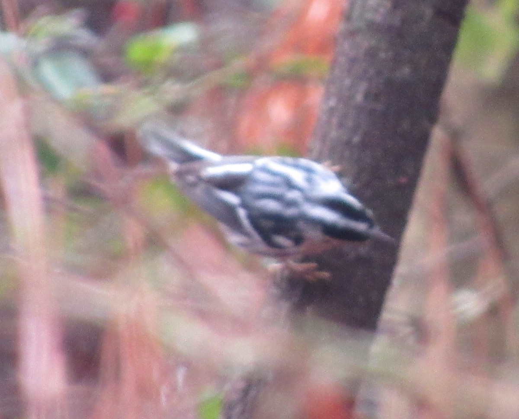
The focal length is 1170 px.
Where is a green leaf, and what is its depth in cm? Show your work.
Position in the image: (160, 46)
Endpoints: (126, 60), (197, 29)
Span in the image = √((197 − 126)² + (60 − 29)²) = 77 px
True span ≈ 3.8 cm
Distance from the camera = focal length × true span ÷ span in the image = 1170 × 3.8 ÷ 77 = 57.7 cm
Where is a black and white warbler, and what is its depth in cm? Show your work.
Position in the image: (264, 197)
Endpoints: (138, 135), (387, 237)
Span in the image = √((387 − 138)² + (237 − 135)²) = 269 px
True span ≈ 12.1 cm
Distance from the camera = focal length × true span ÷ span in the image = 1170 × 12.1 ÷ 269 = 52.6 cm
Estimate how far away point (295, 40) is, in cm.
66.9
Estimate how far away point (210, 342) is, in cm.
38.7
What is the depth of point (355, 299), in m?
0.506
